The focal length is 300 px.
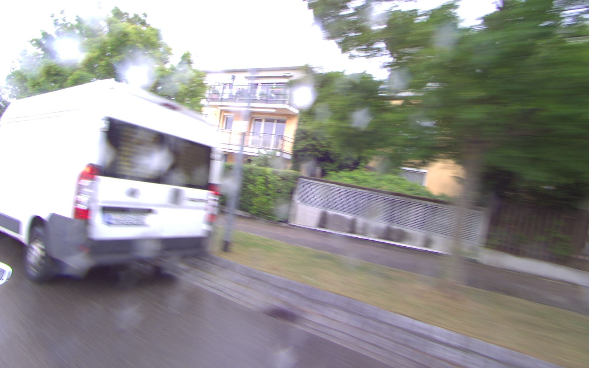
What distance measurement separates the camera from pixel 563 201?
24.6 feet

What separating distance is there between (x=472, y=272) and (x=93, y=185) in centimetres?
780

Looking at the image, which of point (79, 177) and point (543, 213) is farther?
point (543, 213)

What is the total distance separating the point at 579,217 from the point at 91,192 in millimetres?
9959

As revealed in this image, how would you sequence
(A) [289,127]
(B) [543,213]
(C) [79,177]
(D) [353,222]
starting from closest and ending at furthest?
(C) [79,177]
(B) [543,213]
(D) [353,222]
(A) [289,127]

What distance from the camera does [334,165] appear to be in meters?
12.8

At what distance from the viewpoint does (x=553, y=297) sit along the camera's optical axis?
19.1 ft

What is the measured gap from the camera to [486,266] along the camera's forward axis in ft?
26.7

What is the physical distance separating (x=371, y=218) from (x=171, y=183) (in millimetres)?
7141

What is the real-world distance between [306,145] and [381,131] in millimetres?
7015

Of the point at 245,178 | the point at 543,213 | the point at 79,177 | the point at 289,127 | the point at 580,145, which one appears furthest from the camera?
the point at 289,127

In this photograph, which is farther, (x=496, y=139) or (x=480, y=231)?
(x=480, y=231)

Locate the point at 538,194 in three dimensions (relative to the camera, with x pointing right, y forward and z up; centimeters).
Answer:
(602, 749, -6)

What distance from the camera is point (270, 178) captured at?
1151 centimetres

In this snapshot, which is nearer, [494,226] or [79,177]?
[79,177]

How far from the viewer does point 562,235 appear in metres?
7.50

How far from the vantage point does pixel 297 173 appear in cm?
1327

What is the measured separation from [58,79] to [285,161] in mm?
13685

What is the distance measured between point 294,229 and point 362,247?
2.75 metres

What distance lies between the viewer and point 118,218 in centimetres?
363

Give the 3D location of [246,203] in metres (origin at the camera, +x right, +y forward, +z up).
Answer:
(-1.97, 12.19, -0.42)

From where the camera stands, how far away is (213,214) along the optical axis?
491cm

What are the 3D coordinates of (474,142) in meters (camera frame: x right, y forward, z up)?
(2.45, 4.15, 0.66)
